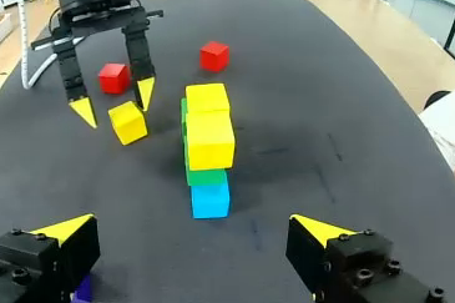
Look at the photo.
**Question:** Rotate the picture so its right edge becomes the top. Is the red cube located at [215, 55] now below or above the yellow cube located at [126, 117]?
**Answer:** above

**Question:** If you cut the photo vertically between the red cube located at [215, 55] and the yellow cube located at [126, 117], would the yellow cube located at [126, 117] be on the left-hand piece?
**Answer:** yes

